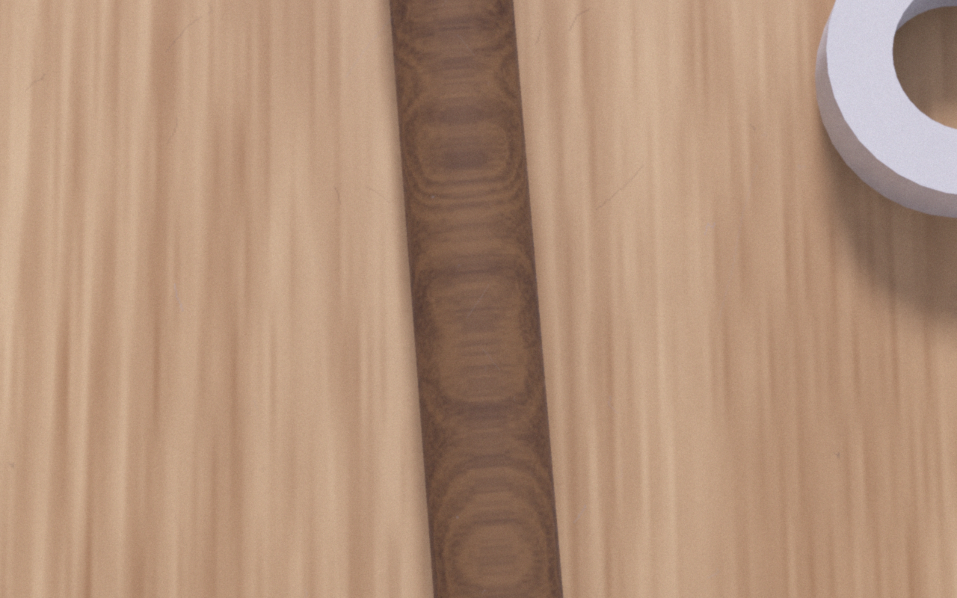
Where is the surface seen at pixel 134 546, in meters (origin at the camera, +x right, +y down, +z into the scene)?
(-0.068, 0.049, 0.530)

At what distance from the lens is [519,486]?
0.51 m

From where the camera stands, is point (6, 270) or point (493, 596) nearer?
point (493, 596)

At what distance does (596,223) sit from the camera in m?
0.54

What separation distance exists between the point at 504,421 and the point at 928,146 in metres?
0.10

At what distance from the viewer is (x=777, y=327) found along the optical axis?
0.54 meters

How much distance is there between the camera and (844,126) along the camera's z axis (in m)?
0.53

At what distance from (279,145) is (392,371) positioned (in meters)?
0.05

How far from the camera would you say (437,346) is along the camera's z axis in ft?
1.69

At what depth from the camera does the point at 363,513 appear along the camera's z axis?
1.743 feet

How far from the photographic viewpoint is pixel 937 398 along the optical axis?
53.6 centimetres

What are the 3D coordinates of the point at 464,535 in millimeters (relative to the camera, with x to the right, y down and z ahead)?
(-3, 45, 506)

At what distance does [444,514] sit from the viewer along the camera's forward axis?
1.673 feet

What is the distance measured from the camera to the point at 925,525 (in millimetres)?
531

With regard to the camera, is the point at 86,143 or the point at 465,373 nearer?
the point at 465,373

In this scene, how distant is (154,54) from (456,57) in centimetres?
6.8

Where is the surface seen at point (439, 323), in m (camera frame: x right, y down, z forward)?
(-0.008, 0.005, 0.515)

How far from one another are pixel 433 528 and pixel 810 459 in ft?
0.26

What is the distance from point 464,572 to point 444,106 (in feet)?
0.30
